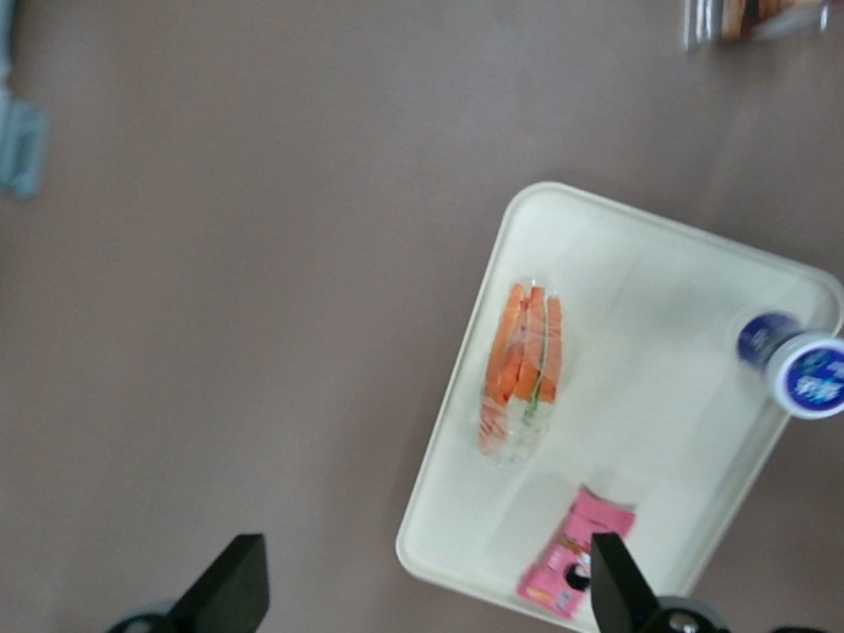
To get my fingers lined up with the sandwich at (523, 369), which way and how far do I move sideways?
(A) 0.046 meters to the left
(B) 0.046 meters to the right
(B) 0.046 meters to the right
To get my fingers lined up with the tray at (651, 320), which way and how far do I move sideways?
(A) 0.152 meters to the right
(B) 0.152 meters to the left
(A) 0.152 meters to the right
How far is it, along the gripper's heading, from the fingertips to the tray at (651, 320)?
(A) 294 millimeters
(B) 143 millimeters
(A) 294 millimeters
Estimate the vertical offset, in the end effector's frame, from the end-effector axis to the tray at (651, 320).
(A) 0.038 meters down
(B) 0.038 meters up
(B) 0.038 meters up
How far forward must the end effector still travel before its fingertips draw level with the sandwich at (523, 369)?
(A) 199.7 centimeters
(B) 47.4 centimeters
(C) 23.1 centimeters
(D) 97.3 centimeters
(C) 23.1 centimeters
